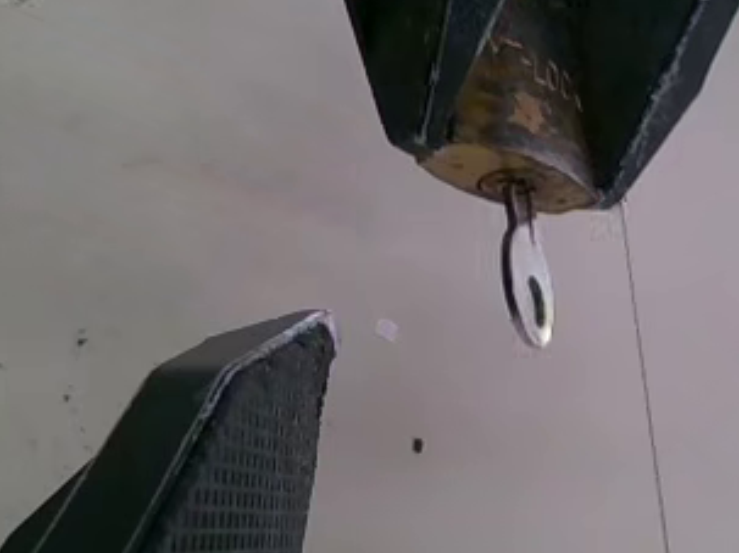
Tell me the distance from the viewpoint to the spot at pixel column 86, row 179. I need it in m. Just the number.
0.182
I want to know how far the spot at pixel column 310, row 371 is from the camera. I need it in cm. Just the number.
9.8
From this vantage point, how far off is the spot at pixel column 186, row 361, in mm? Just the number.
84
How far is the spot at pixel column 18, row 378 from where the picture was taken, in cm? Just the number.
16.3
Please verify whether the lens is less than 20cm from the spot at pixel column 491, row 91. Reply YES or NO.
YES
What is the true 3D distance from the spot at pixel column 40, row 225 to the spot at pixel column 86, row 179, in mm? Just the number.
14
